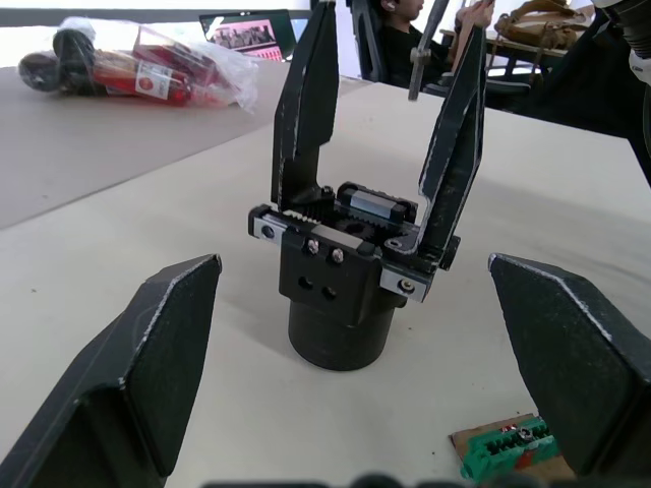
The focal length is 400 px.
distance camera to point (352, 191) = 7.1in
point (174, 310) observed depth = 2.9in
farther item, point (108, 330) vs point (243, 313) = point (243, 313)
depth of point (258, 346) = 7.4in
